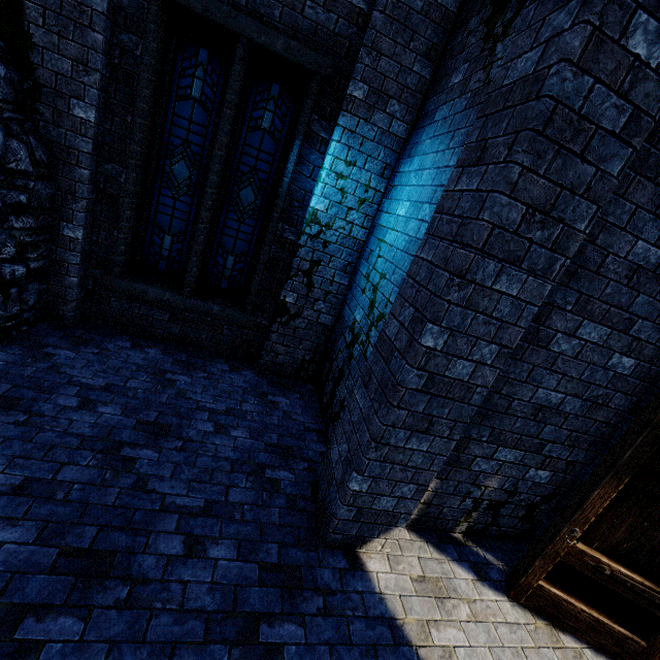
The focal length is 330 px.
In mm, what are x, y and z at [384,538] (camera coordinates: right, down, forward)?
(544, 2100, 3318)

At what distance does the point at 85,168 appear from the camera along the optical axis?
13.9 ft

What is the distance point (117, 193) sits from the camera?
463cm

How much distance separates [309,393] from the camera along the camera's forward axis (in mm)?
5680

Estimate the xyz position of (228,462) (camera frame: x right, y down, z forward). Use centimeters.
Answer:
(-115, 150, 373)

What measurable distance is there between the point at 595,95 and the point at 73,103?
17.2 feet

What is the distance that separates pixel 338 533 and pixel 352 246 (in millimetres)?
3804

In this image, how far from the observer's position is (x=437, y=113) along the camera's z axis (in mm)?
4105

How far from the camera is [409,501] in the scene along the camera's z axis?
124 inches

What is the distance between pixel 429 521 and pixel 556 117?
12.9 feet

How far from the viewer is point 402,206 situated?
172 inches

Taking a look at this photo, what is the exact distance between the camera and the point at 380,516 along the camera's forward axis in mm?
3174

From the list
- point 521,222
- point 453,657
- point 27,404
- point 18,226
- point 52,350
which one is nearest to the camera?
point 521,222

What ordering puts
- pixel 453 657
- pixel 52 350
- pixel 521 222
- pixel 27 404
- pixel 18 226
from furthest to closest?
pixel 52 350 > pixel 18 226 > pixel 27 404 > pixel 453 657 > pixel 521 222

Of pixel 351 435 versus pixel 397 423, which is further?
pixel 351 435

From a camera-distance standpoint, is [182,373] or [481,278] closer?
[481,278]

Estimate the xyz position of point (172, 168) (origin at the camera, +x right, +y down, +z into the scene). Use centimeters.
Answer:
(-234, -241, 492)

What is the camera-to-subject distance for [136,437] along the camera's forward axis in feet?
11.8

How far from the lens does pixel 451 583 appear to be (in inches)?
132

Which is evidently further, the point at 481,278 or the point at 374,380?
the point at 374,380

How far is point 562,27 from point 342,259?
11.5 ft

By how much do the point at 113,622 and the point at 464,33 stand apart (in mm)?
6587

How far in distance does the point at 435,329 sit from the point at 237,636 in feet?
8.64
